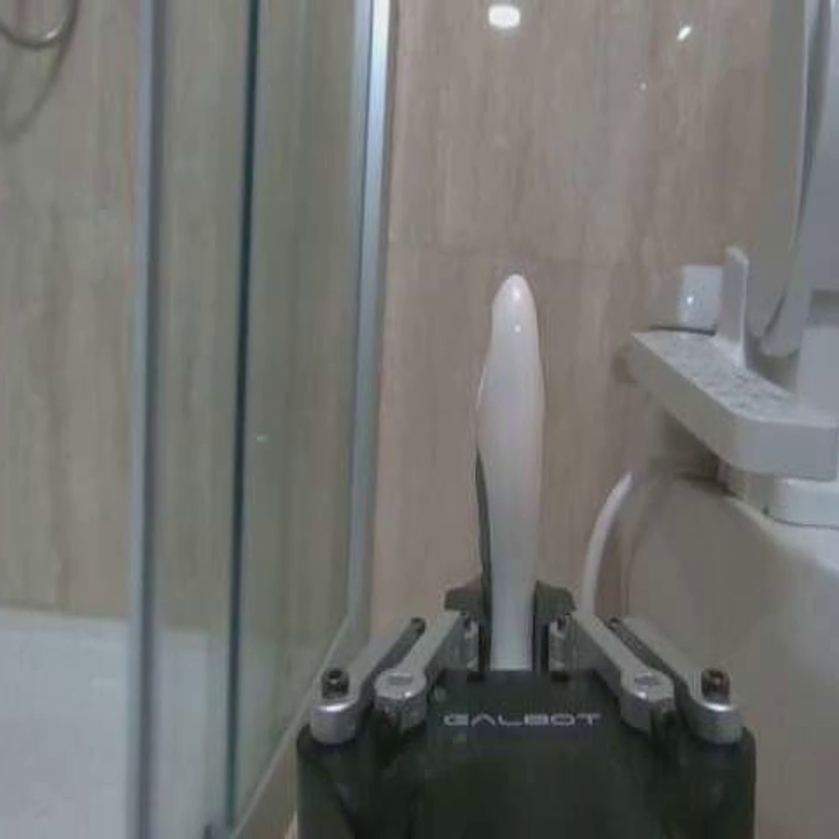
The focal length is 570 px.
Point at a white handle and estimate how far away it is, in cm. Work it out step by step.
Location: (513, 464)
Edge pixels: (478, 472), (540, 472)
Apparent span = 540 - 478 = 62 px
True span ≈ 2.0 cm
Distance = focal length · true span / apparent span = 570 · 2.0 / 62 = 18.4 cm
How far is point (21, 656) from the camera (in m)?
0.770
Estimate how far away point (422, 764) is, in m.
0.115
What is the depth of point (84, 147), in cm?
80.0
